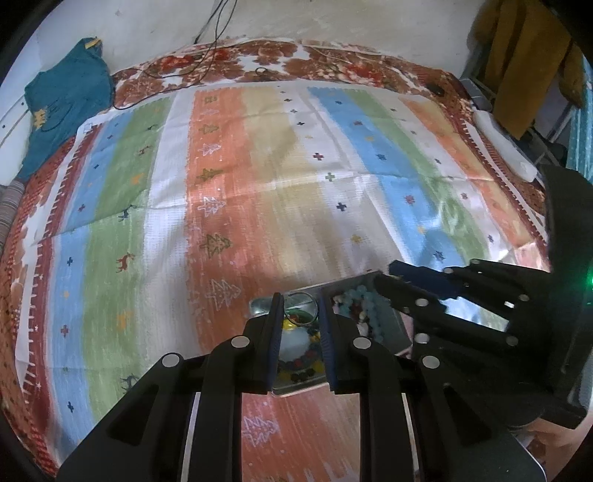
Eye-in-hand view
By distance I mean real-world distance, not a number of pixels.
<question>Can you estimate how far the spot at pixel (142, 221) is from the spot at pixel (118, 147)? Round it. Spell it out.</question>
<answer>Ten inches.</answer>
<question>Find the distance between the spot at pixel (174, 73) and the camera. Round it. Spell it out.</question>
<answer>Nineteen inches.</answer>
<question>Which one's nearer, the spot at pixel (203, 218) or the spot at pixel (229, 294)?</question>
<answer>The spot at pixel (229, 294).</answer>
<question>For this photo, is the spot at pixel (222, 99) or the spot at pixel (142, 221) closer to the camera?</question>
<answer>The spot at pixel (142, 221).</answer>
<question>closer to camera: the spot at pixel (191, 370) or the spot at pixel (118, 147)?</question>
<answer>The spot at pixel (191, 370).</answer>
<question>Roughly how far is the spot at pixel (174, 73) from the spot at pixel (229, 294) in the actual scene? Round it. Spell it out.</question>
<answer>Twenty-nine inches.</answer>
